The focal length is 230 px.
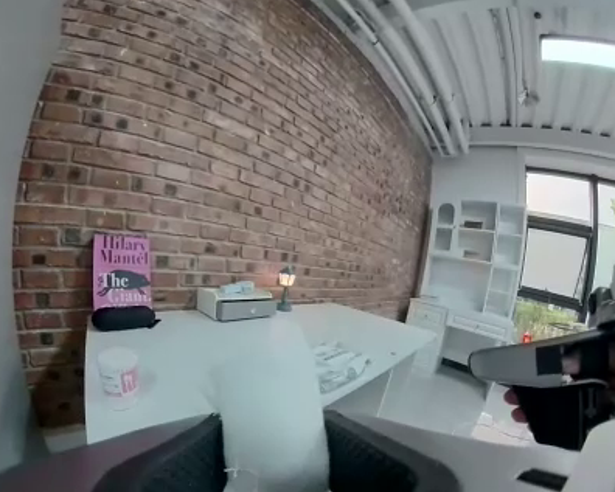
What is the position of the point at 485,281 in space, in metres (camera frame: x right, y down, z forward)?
(1.972, 0.298, 2.327)

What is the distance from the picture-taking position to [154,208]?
0.646 m

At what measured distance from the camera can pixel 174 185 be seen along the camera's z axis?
2.281 feet

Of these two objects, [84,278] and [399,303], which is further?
[399,303]

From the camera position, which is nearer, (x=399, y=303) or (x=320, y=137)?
(x=320, y=137)

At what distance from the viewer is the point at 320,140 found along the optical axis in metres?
1.250

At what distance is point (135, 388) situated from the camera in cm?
21.9

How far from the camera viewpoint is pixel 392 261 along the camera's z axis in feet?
6.959

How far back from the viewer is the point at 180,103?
691 mm

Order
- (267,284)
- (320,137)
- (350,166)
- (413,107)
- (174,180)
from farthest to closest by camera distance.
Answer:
(413,107) > (350,166) > (320,137) > (267,284) > (174,180)

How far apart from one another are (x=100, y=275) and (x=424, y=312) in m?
2.505

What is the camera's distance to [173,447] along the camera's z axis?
0.044 metres

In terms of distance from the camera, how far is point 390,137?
193.8 centimetres

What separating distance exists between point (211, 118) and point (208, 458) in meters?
0.953

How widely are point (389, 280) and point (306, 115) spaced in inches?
60.49

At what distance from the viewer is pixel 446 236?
8.735 ft

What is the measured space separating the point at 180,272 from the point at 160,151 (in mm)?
399

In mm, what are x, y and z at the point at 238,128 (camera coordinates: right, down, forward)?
(-250, -463, 869)

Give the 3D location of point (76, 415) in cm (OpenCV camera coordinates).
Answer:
(-72.9, 49.8, 39.8)

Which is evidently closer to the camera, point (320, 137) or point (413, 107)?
point (320, 137)

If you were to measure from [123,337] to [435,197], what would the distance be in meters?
3.357

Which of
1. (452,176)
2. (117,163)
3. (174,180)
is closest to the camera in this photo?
(117,163)

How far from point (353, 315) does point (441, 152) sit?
8.961 feet
